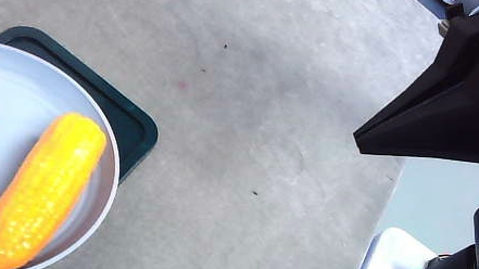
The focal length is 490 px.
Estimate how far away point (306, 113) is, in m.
0.568
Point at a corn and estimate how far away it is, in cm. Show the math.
Location: (46, 187)
Opposite edges: (13, 178), (67, 214)
Size in pixels = sqrt((67 - 13)^2 + (214 - 178)^2) = 65 px
Real size: about 4.4 cm
Depth = focal length * real size / size in pixels = 490 * 4.4 / 65 = 33.2 cm
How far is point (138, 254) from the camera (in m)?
0.399
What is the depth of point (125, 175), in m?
0.425
